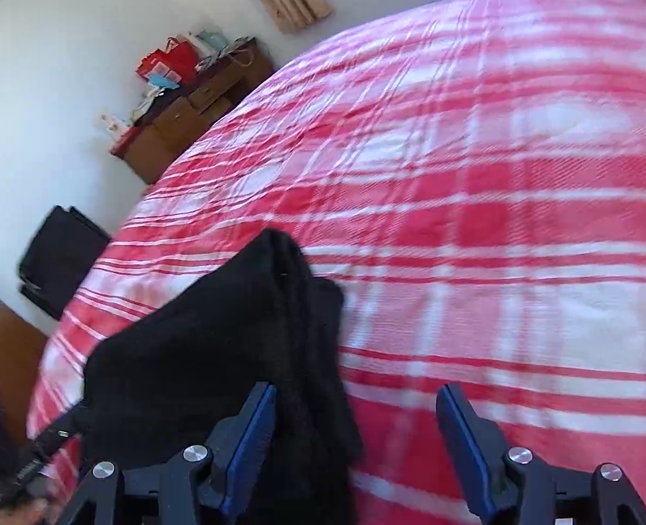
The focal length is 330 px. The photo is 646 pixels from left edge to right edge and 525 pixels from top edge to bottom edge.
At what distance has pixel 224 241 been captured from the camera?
306 mm

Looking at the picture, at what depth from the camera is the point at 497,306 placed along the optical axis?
12.9 cm

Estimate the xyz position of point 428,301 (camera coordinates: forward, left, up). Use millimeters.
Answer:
(152, -50, -18)

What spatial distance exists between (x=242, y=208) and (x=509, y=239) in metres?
0.258

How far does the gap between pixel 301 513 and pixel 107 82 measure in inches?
103.02

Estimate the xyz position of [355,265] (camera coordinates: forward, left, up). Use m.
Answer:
(0.195, -0.019, -0.002)

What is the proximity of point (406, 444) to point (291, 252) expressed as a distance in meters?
0.100

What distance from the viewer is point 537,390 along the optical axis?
0.097m

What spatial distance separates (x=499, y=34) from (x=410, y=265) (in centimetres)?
45.7

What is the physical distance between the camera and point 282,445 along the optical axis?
4.22 inches

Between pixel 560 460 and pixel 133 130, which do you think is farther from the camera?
pixel 133 130

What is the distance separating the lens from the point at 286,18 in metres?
1.753

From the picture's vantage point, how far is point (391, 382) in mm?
135

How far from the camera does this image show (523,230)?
146 millimetres

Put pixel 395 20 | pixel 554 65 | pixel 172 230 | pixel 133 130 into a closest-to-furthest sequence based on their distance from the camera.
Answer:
pixel 554 65 → pixel 172 230 → pixel 395 20 → pixel 133 130

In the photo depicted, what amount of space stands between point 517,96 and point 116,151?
227.0cm

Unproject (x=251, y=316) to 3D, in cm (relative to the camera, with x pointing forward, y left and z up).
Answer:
(14.2, 3.1, -2.3)

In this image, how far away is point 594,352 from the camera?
9.1 cm

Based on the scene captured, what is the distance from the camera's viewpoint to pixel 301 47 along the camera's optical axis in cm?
201.4

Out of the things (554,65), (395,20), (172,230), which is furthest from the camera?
(395,20)

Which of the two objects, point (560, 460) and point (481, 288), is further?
point (481, 288)

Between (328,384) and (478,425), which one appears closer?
(478,425)

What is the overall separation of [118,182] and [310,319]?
7.543 ft
